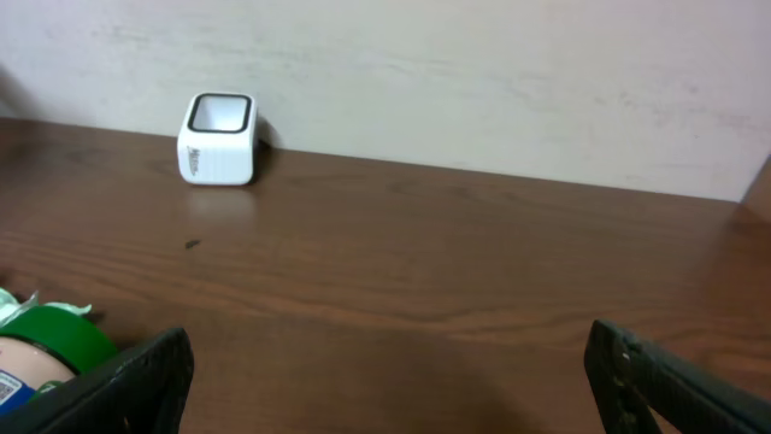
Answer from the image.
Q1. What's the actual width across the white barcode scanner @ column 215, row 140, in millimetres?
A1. approximately 86mm

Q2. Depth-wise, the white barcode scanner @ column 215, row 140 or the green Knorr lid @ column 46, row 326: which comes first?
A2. the green Knorr lid

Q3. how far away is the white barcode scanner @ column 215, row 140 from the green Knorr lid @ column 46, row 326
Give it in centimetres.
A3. approximately 29.6cm

